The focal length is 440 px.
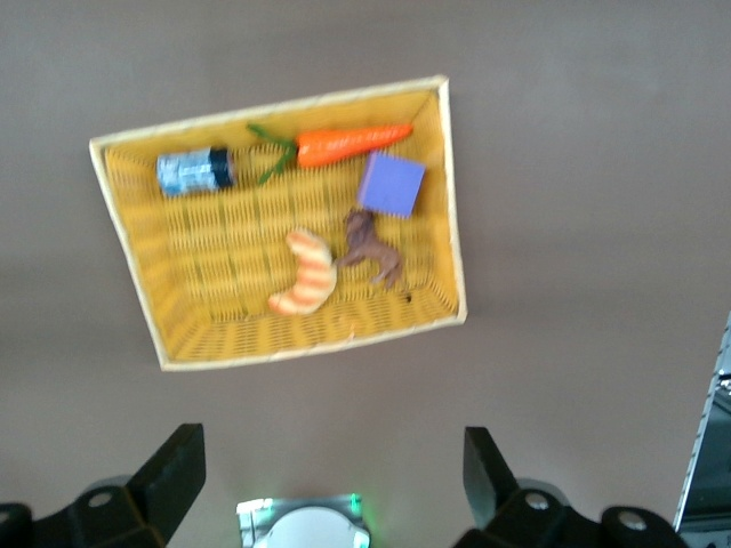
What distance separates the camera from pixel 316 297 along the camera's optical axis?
0.56 metres

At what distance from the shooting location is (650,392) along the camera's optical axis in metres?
0.69

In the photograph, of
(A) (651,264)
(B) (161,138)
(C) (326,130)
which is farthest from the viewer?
(A) (651,264)

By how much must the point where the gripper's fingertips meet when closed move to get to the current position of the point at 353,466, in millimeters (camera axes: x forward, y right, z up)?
(523, -12, -238)

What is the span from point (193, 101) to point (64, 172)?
18.1 cm

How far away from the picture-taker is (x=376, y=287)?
1.955ft

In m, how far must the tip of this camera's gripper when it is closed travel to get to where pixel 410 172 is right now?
0.39

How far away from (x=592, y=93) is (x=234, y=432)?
67.5 cm

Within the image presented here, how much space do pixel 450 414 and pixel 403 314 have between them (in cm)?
20.8

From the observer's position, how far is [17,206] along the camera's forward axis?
21.10 inches

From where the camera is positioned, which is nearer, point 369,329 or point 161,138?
point 161,138

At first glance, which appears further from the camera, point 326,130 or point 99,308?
point 99,308

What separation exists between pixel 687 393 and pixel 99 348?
883 millimetres

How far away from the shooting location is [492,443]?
13.1cm

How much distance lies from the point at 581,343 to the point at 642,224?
188 mm

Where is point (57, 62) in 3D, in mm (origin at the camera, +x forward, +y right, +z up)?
(497, -353, 243)

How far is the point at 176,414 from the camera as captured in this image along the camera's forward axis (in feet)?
2.08

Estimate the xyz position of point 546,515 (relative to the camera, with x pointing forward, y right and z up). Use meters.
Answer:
(0.099, 0.040, -0.054)

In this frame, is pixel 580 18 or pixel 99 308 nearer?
pixel 580 18

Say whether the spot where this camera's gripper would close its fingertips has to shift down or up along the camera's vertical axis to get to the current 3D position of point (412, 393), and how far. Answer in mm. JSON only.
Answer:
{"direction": "down", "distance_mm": 115}

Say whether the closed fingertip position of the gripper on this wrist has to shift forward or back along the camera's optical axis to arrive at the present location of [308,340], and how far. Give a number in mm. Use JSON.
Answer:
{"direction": "forward", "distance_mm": 396}

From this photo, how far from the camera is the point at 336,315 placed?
1.925 feet

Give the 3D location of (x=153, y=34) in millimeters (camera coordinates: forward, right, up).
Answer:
(498, -244, 275)

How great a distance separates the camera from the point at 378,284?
0.59 m

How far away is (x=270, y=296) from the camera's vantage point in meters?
0.59

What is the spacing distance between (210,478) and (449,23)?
71.4 centimetres

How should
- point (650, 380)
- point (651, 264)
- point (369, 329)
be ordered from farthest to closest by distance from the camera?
point (650, 380), point (651, 264), point (369, 329)
